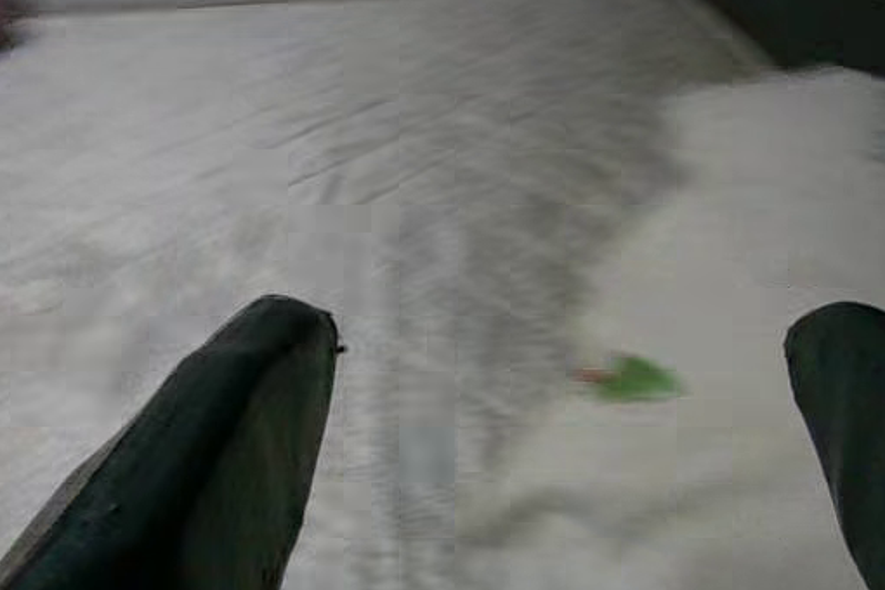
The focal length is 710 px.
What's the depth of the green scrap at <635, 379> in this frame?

40.2 centimetres

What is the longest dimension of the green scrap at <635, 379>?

5.5 centimetres

